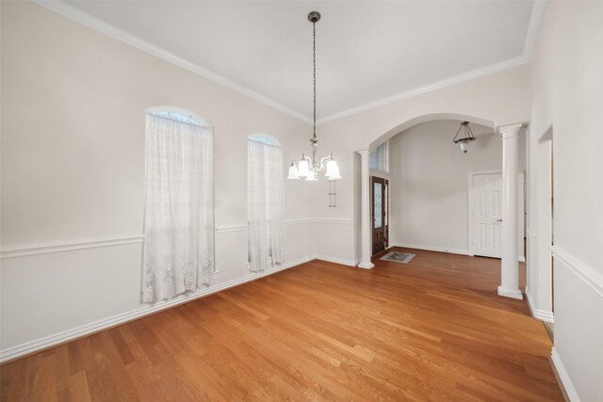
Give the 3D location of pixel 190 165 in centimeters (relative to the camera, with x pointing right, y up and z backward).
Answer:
(-158, 51, -309)

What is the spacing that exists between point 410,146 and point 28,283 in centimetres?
762

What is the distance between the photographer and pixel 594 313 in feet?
4.07

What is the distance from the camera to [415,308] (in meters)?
2.79

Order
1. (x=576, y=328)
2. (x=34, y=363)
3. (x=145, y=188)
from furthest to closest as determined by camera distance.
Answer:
(x=145, y=188) → (x=34, y=363) → (x=576, y=328)

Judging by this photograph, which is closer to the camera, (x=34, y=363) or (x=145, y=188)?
(x=34, y=363)

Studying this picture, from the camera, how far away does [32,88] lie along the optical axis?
206 centimetres

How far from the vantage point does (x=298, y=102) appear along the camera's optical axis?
430 centimetres

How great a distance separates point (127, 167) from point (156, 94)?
1026mm

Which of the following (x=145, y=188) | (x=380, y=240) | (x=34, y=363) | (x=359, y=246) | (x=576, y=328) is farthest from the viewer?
(x=380, y=240)

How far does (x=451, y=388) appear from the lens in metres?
1.58

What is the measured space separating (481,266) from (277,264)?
4.22 metres

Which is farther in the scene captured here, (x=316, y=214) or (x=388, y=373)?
(x=316, y=214)

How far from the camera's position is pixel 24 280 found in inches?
79.0

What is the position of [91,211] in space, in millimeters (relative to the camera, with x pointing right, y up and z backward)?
(-2270, -112, -2346)

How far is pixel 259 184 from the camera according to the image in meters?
4.05

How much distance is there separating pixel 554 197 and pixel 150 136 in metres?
4.28

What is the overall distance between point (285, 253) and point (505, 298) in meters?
3.52

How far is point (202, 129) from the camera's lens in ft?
10.7

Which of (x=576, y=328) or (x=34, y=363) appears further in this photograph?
(x=34, y=363)

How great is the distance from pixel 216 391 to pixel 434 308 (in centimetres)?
262

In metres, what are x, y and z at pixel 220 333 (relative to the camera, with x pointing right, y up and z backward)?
(-0.86, -1.41, -2.30)

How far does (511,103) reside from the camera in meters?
3.05
